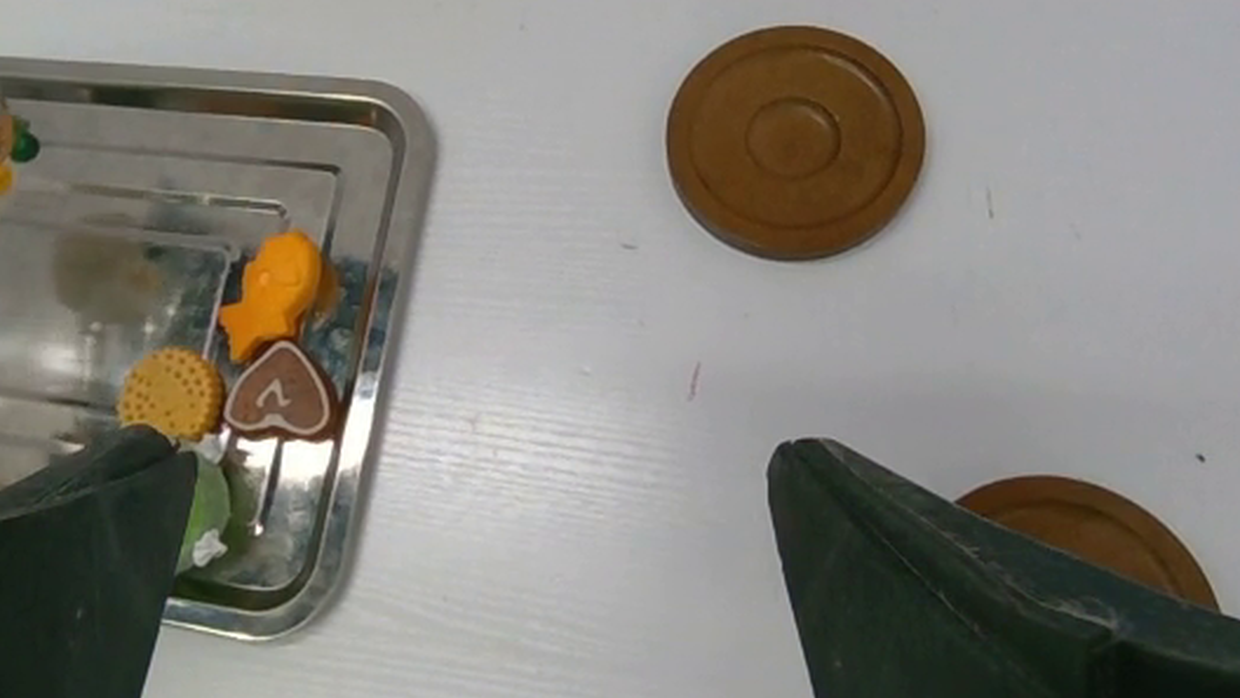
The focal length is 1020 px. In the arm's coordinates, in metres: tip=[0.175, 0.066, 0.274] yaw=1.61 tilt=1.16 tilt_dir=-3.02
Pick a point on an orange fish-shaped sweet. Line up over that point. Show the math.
Orange fish-shaped sweet: at (282, 276)
Where the gripper would land: (604, 550)
Error right in the image ≈ -0.139 m
Error up in the image ≈ 0.119 m
Image right, in the arm's axes = (cos(yaw), sin(yaw)) = (cos(1.61), sin(1.61)) = (-0.039, 0.999)
Image up, in the arm's axes = (-sin(yaw), cos(yaw)) = (-0.999, -0.039)
Move = error right · image right + error up · image up = -0.139 · (-0.039, 0.999) + 0.119 · (-0.999, -0.039) = (-0.113, -0.144) m
New position = tip + move = (0.175, 0.066) + (-0.113, -0.144) = (0.062, -0.078) m
Length of the move = √((-0.113)² + (-0.144)²) = 0.183 m
Lined up before moving (within 0.02 m)? 0.183 ≥ 0.02, so no
